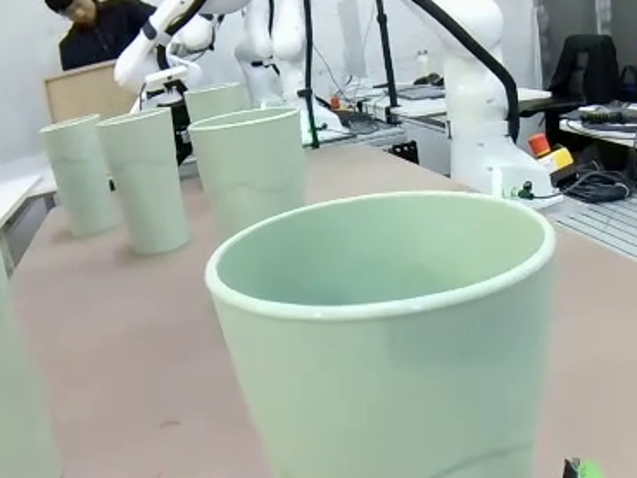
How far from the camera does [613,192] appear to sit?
1138mm

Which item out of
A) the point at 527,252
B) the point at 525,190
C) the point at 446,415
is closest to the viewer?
the point at 446,415

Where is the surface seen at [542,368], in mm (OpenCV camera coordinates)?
(53, 30, 140)

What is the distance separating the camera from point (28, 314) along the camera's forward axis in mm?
598

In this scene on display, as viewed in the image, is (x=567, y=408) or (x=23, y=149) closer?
(x=567, y=408)

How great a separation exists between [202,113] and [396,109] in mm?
1629

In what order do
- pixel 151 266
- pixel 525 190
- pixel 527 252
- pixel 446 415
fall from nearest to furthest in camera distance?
pixel 446 415 → pixel 527 252 → pixel 151 266 → pixel 525 190

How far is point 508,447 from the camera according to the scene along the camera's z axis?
0.136m

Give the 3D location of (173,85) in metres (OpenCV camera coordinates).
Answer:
(-0.271, -0.290, 1.128)

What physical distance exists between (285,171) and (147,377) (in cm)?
18.3

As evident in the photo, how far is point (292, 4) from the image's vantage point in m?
2.249

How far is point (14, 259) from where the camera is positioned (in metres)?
1.302

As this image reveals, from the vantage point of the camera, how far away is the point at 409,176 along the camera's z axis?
88.7 centimetres

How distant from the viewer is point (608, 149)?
129.8 centimetres

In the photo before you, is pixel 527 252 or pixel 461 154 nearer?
pixel 527 252

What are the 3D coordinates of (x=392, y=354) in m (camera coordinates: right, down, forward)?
(0.014, 0.022, 0.118)

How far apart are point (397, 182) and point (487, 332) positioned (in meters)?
0.758

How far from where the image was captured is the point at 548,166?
3.905ft

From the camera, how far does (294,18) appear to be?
2197 mm

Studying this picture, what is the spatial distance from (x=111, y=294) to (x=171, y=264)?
0.261 feet

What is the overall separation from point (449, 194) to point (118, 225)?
769 mm

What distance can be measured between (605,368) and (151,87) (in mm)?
982

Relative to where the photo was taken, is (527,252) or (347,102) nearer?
(527,252)
